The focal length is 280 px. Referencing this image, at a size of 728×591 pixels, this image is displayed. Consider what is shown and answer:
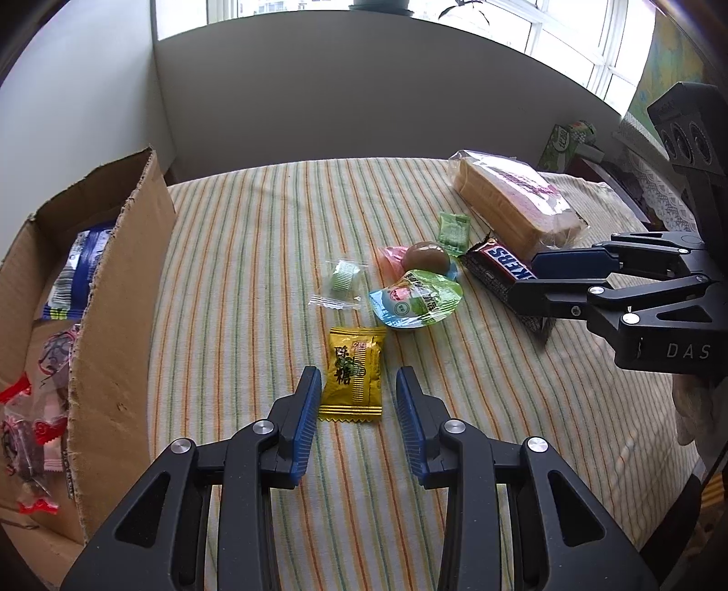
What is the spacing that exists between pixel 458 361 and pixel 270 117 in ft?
2.086

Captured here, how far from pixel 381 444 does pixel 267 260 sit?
12.2cm

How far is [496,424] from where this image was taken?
4.60 inches

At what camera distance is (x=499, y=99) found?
1.776 ft

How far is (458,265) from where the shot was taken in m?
0.176

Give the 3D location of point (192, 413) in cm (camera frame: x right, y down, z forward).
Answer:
(-8.0, 5.3, 10.9)

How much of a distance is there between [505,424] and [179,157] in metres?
0.773

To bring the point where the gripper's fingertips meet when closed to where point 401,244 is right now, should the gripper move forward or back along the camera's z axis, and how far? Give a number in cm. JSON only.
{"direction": "forward", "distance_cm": 5.1}

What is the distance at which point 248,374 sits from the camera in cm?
12.4

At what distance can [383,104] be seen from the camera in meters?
0.540

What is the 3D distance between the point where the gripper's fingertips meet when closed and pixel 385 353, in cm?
1.8

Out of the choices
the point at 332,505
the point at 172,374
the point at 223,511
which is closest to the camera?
the point at 223,511

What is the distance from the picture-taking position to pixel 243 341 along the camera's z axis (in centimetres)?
13.4

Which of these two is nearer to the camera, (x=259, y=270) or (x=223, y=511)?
(x=223, y=511)

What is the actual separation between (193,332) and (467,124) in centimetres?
78.7

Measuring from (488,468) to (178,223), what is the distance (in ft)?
0.784

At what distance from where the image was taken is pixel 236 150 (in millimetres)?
556

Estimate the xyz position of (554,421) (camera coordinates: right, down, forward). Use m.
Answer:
(0.108, 0.066, 0.116)

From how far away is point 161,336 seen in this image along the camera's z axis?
12.9 cm

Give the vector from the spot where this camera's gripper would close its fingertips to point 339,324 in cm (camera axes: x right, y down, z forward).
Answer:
(-1.0, -2.3, 1.4)

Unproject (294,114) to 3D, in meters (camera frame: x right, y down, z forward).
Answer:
(-0.146, -0.426, 0.519)

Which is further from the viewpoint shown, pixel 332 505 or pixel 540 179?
pixel 540 179

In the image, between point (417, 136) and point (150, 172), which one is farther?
point (417, 136)

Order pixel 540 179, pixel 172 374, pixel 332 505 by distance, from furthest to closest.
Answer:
pixel 540 179 → pixel 172 374 → pixel 332 505

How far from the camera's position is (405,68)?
464 millimetres

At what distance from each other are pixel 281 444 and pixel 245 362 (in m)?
0.064

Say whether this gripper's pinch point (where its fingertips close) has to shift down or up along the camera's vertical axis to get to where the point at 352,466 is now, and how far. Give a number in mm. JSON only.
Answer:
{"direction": "down", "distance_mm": 34}
